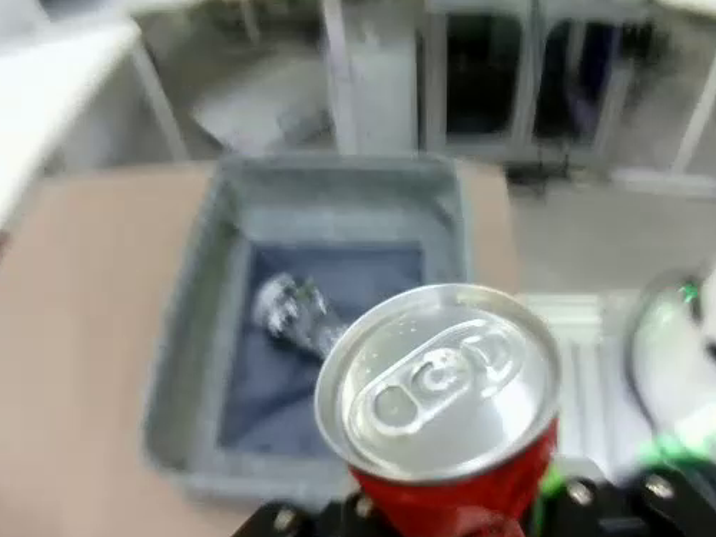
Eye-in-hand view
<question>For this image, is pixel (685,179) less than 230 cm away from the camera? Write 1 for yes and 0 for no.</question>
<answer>1</answer>
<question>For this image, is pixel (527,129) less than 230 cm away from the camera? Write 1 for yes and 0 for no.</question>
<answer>1</answer>
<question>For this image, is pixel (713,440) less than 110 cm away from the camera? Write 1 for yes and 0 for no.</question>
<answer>1</answer>
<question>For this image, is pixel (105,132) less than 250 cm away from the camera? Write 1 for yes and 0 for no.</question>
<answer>1</answer>
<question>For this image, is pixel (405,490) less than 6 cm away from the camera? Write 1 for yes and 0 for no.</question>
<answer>0</answer>
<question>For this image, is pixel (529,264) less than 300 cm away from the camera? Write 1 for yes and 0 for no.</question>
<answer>1</answer>
